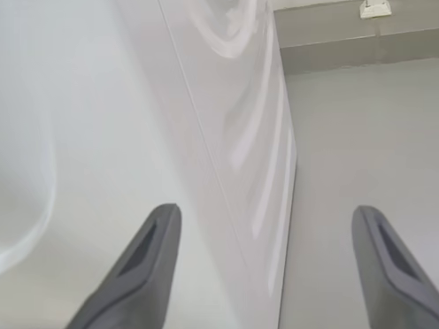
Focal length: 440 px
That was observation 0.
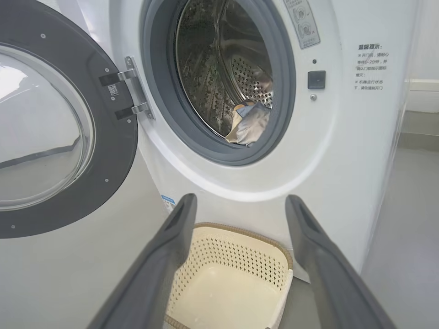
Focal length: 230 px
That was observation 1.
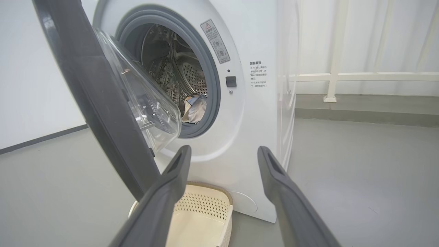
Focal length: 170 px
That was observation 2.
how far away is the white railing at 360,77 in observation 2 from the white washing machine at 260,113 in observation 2 106.1cm.
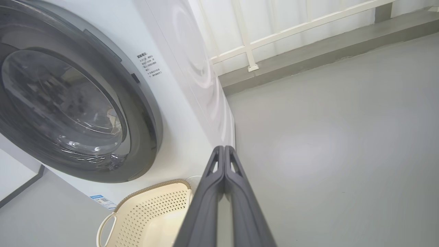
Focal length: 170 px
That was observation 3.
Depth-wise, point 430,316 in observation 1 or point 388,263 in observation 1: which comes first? Point 430,316 in observation 1.
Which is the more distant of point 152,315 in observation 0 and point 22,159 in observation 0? Point 22,159 in observation 0.
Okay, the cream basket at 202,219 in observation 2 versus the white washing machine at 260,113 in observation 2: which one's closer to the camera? The white washing machine.
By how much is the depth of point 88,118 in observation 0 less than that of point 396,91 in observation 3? 40.8cm.
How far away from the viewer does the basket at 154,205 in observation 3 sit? 62.7cm.
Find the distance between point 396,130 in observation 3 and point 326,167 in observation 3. 28.6cm.
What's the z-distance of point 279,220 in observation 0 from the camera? 61.5cm.
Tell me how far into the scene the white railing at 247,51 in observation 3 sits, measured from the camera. 119.8cm.
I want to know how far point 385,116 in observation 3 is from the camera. 61.3cm.
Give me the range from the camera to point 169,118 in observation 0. 28.0cm.
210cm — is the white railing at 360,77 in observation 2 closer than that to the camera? Yes.
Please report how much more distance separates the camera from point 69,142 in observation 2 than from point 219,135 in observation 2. 100.6cm.
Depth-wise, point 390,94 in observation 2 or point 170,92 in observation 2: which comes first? Point 170,92 in observation 2.
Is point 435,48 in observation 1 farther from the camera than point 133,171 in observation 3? Yes.
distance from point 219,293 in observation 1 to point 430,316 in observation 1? 47.2cm.
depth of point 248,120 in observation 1 50.9cm.
